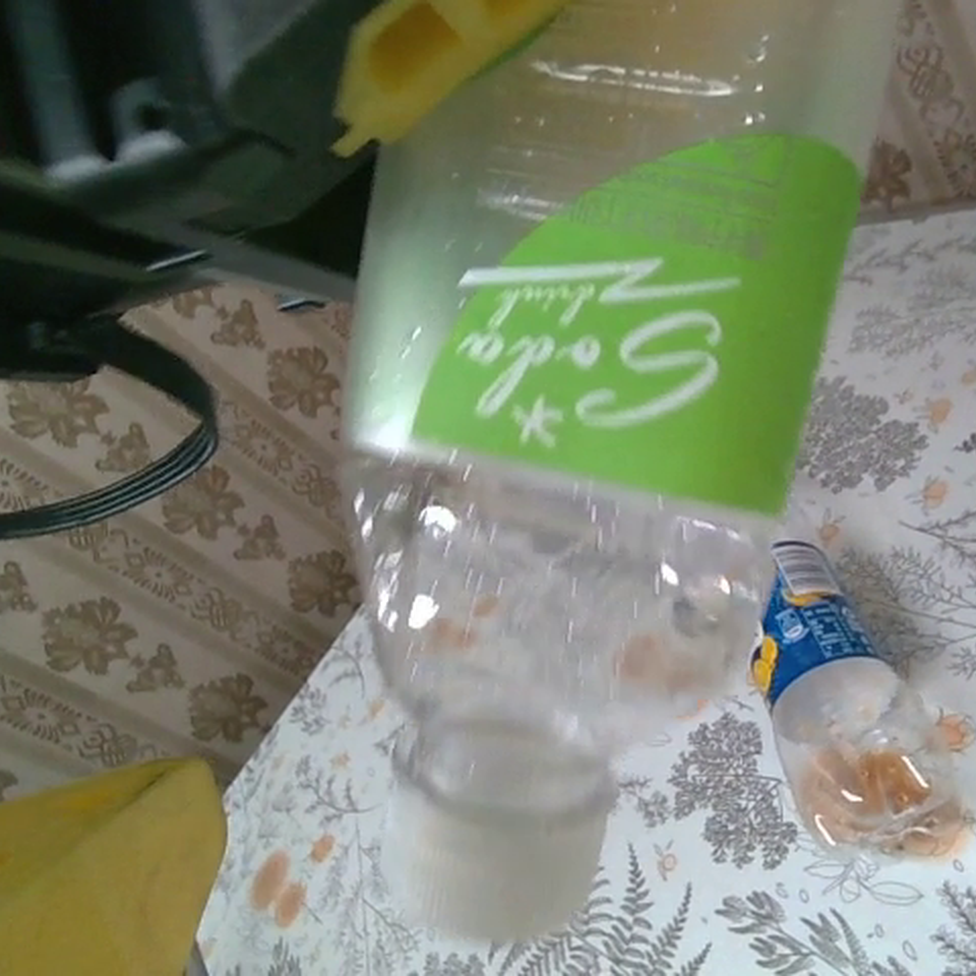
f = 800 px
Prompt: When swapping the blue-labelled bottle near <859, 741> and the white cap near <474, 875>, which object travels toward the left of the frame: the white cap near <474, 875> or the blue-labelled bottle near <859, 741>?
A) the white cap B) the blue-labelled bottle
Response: B)

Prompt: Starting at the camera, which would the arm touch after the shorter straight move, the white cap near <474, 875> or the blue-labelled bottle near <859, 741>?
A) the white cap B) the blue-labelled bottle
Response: A)

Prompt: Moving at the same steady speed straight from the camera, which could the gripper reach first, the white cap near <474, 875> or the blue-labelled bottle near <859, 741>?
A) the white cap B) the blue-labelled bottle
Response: A)

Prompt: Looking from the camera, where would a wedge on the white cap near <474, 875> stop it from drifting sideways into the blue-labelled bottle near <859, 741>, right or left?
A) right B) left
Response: A)

